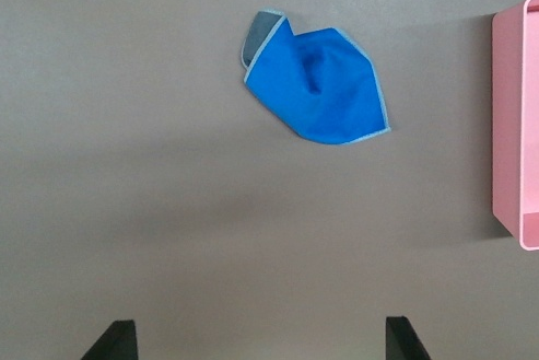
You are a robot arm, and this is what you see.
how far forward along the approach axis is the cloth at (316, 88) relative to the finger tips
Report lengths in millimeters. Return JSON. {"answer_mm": 411}
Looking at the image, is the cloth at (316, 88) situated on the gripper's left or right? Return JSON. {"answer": "right"}
